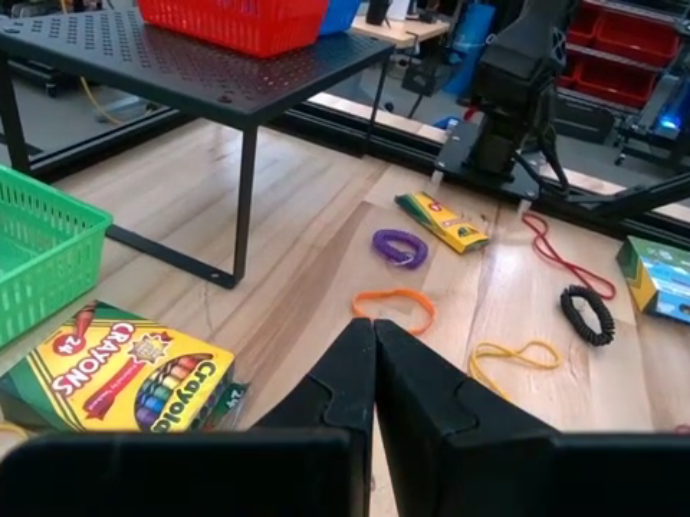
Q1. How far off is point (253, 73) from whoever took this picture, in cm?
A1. Roughly 33.0 cm.

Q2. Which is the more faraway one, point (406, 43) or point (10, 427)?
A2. My answer is point (406, 43).

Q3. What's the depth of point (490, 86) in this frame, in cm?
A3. That's 50.8 cm.

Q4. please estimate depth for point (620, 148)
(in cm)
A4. Looks like 345.9 cm.

